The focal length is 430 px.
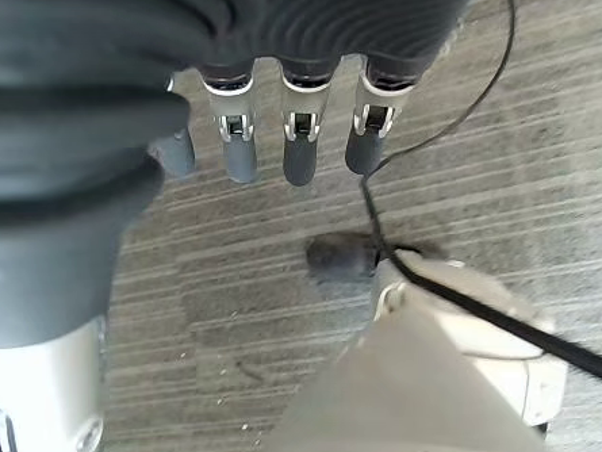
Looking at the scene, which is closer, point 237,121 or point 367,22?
point 367,22

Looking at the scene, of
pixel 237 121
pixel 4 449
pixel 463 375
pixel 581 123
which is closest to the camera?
pixel 4 449

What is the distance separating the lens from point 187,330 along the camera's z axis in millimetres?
629

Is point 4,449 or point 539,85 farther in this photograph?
point 539,85

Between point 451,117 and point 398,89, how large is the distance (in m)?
0.455

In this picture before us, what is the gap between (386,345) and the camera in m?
0.239

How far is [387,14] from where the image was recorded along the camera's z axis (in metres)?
0.081

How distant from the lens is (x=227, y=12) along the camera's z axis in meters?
0.066

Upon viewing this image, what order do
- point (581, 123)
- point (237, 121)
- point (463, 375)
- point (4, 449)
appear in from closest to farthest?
1. point (4, 449)
2. point (237, 121)
3. point (463, 375)
4. point (581, 123)

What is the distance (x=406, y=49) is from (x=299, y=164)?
0.104 metres

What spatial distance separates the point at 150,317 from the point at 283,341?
21.0cm

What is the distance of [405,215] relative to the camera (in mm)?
578

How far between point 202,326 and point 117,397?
0.192 meters

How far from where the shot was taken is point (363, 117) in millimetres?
167

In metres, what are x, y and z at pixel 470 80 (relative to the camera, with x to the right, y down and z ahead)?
(0.211, -0.182, 0.559)

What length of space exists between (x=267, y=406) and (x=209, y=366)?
0.105 meters

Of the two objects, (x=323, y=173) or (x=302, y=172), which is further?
(x=323, y=173)

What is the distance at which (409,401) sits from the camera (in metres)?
0.170

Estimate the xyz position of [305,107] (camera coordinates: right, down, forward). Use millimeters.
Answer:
(1, -45, 163)

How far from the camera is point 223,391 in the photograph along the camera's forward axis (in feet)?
2.052

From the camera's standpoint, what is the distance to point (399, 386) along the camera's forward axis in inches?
7.22

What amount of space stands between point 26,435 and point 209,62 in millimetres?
73

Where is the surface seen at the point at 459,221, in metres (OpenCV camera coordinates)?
(0.202, -0.005, 0.568)
